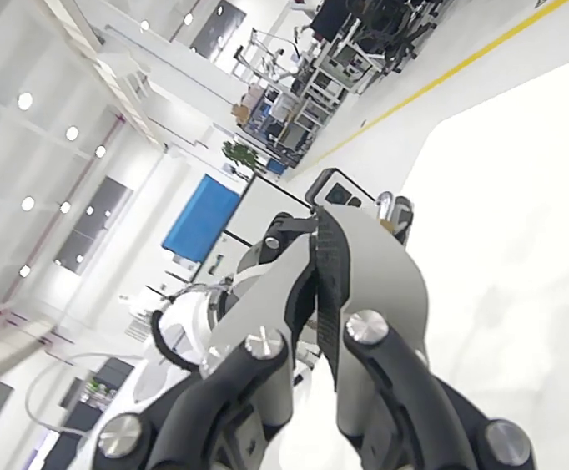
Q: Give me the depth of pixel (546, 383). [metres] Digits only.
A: 0.26
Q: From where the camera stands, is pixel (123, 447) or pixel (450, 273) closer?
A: pixel (123, 447)
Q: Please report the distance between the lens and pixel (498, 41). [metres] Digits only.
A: 2.35
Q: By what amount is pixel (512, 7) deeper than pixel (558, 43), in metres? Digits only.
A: 0.65
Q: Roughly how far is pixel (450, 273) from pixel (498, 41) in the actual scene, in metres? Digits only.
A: 2.56
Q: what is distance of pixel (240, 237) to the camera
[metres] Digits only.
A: 2.23
